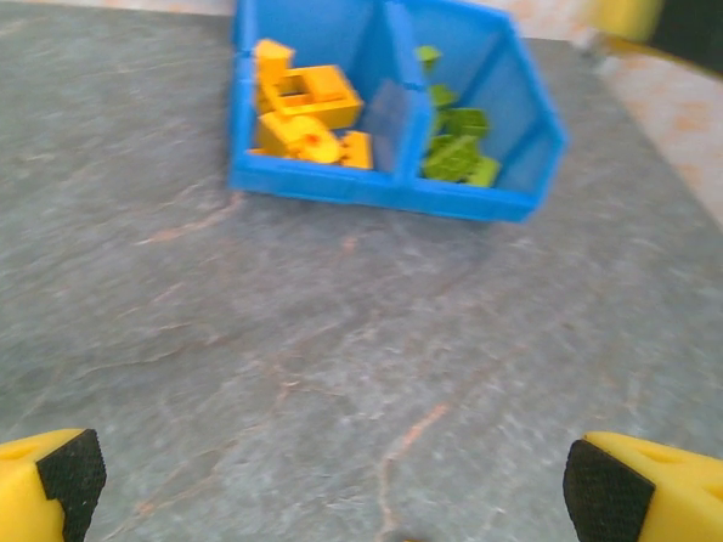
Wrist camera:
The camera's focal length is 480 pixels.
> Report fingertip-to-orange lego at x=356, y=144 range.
414 millimeters.
